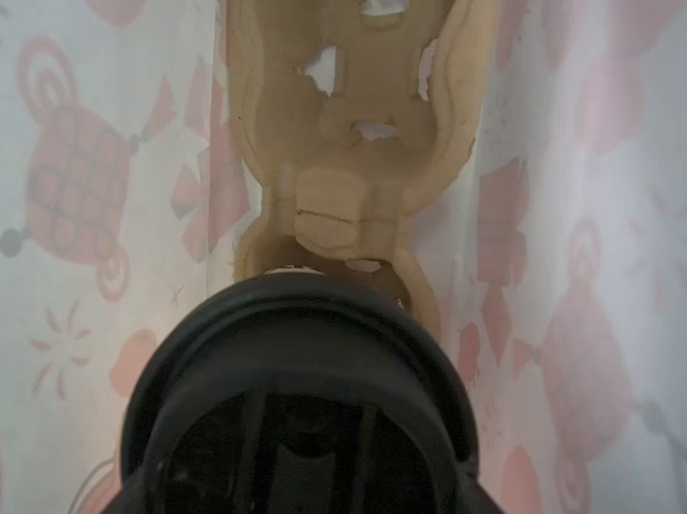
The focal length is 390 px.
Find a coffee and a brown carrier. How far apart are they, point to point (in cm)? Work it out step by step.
Coffee: at (298, 344), depth: about 8.0 cm
Brown carrier: at (344, 99), depth: about 18.5 cm
Difference across the image: about 8.9 cm
Depth difference = 18.5 - 8.0 = 10.5 cm
Straight-line distance = sqrt(difference across the image^2 + depth difference^2) = sqrt(8.9^2 + 10.5^2) = 13.8 cm
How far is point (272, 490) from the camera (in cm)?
7.8
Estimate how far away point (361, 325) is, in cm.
8.9
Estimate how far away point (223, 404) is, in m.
0.077
